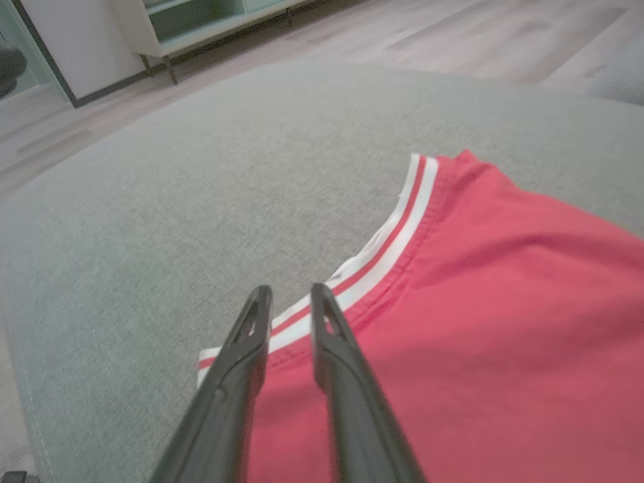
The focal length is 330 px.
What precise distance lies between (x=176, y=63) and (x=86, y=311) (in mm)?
2199

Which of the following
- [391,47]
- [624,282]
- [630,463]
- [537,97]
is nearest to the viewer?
[630,463]

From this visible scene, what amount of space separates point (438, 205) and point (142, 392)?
17.0 centimetres

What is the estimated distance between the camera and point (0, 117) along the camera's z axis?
1.905 meters

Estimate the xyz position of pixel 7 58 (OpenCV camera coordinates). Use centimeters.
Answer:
(-11.3, -6.7, 10.8)

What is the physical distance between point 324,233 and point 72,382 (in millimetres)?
164

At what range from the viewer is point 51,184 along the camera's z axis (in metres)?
0.324

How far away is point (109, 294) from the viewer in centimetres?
19.6

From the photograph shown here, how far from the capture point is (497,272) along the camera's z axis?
0.430ft

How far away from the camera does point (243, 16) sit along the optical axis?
182.3cm

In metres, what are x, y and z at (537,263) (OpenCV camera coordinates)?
(0.079, 0.008, 0.129)

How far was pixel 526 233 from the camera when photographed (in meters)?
0.138

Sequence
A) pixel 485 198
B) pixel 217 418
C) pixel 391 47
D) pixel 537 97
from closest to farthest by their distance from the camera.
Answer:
pixel 217 418 → pixel 485 198 → pixel 537 97 → pixel 391 47

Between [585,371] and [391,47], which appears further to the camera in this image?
[391,47]

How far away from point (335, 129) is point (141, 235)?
175 mm

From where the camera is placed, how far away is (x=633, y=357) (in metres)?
0.097

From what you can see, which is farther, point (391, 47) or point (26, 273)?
point (391, 47)

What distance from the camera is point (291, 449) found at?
0.100 metres

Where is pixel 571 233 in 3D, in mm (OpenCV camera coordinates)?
(94, -3, 134)

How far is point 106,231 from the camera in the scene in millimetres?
242

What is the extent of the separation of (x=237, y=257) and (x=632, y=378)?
0.170 metres

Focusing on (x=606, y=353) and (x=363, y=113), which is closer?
(x=606, y=353)

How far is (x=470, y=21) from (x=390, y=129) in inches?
74.78
